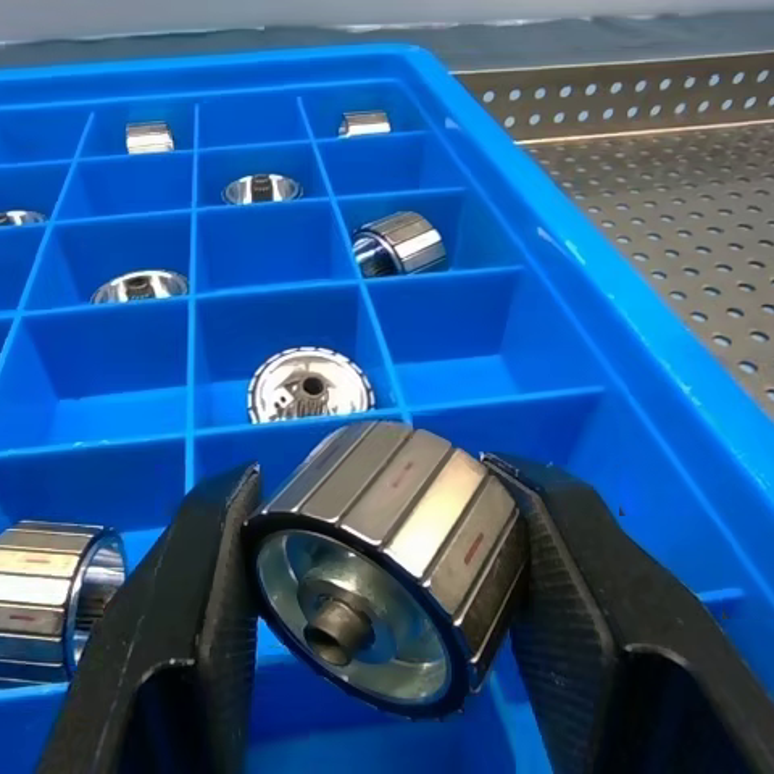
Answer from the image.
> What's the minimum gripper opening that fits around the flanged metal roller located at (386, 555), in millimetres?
approx. 32 mm
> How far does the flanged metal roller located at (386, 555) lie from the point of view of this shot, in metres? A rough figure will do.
approx. 0.07 m
